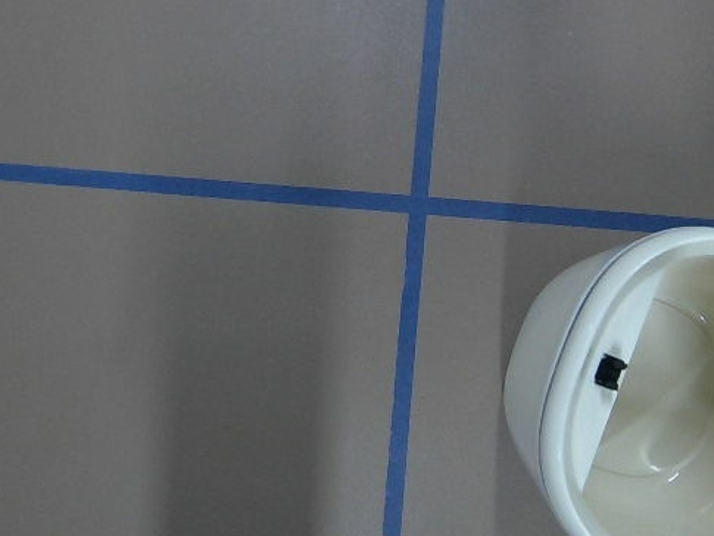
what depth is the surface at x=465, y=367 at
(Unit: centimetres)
~37.9 centimetres

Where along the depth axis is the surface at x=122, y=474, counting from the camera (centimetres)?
~38.9 centimetres

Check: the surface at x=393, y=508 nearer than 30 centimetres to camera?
No

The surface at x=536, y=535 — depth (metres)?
~0.375 metres

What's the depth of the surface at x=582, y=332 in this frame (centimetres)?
~24.4 centimetres

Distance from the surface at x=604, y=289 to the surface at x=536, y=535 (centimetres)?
~19.1 centimetres

